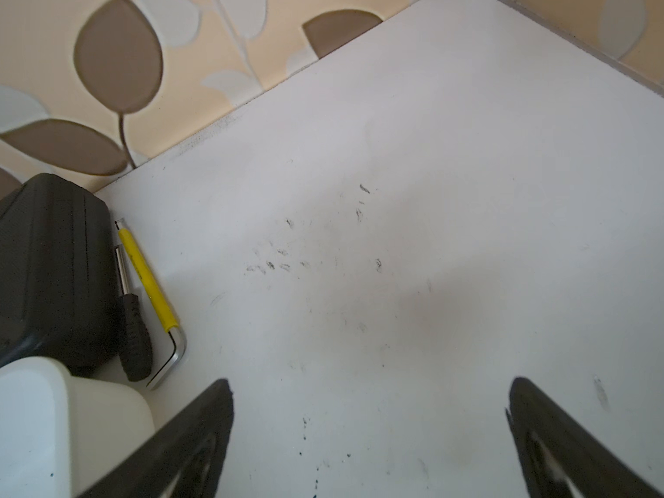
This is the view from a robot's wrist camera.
The yellow-handled hex key near (x=153, y=290) would vanish from the frame earliest under a pan in which direction, right or left?
A: left
B: right
B
To keep clear of the yellow-handled hex key near (x=153, y=290), which way should the gripper head, right or left, from the camera's view?
A: left
B: right
B
